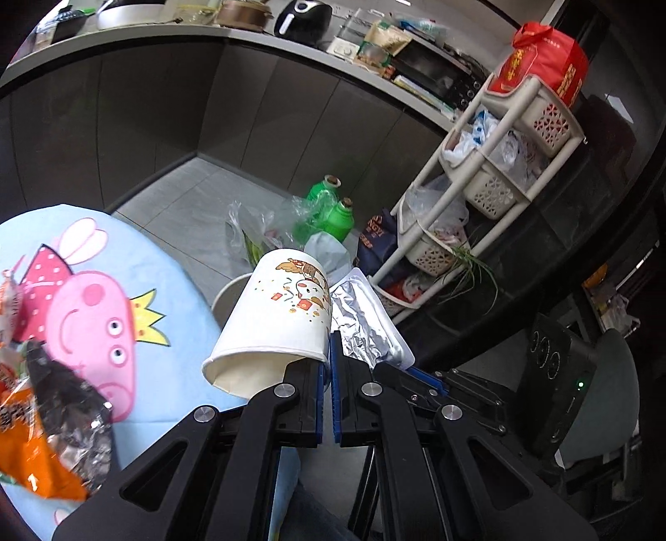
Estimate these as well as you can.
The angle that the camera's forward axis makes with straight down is 48°.
